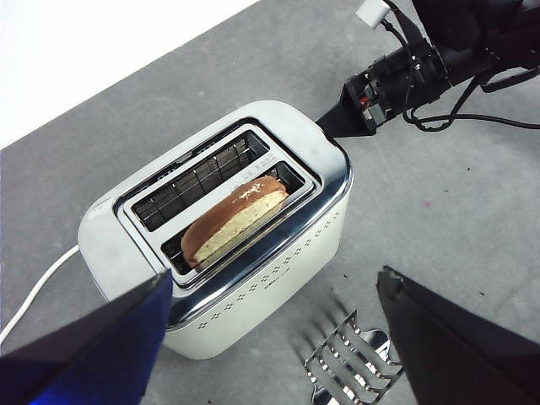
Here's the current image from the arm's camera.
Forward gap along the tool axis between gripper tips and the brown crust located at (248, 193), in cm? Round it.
Still 17cm.
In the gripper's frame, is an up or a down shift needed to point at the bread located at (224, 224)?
In gripper coordinates, the vertical direction toward the bread located at (224, 224) is down.
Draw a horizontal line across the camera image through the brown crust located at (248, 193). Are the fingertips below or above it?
The fingertips appear below the brown crust located at (248, 193) in the camera image.
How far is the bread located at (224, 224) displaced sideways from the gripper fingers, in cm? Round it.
Around 4cm to the left.
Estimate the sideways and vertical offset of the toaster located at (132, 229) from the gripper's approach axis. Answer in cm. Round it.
The sideways and vertical offset from the gripper's axis to the toaster located at (132, 229) is 13cm to the left and 7cm down.
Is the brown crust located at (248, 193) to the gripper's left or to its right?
Left, judging by the image.
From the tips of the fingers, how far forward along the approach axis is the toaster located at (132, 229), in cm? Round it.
It's 20cm.
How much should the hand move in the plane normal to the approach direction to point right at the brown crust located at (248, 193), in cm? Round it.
The gripper should go 2cm to the left and 3cm down.
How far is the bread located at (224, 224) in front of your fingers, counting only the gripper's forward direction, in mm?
Close to 156mm.
